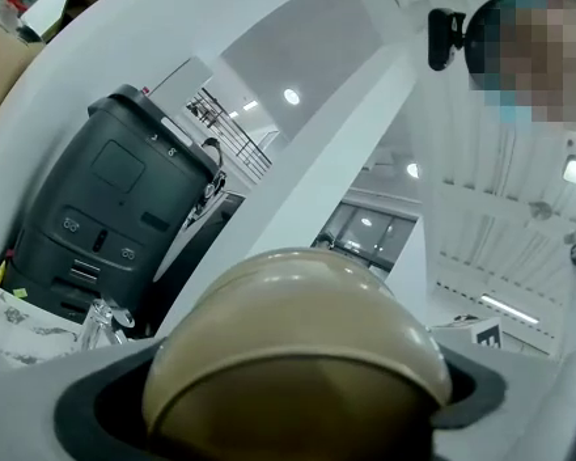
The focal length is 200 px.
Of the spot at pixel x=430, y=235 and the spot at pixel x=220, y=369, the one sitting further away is the spot at pixel x=430, y=235.
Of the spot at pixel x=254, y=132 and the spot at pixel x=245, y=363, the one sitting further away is the spot at pixel x=254, y=132.
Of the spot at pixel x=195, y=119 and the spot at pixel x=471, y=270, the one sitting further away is the spot at pixel x=195, y=119.
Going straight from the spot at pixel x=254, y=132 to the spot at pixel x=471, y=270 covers 20.9ft.
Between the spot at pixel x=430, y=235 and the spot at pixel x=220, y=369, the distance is 10.5ft.
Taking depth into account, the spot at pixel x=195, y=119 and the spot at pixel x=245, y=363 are 18.9ft apart.
